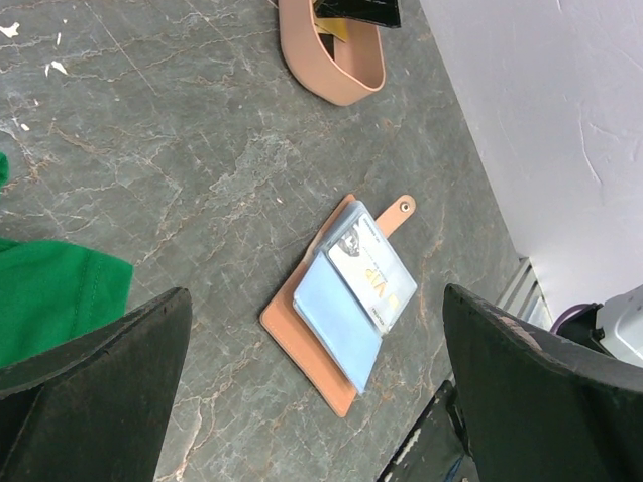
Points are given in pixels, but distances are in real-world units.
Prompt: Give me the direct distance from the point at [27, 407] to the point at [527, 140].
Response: approximately 73.2 centimetres

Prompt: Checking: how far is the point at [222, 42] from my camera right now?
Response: approximately 32.6 centimetres

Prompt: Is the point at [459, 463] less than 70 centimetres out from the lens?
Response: yes

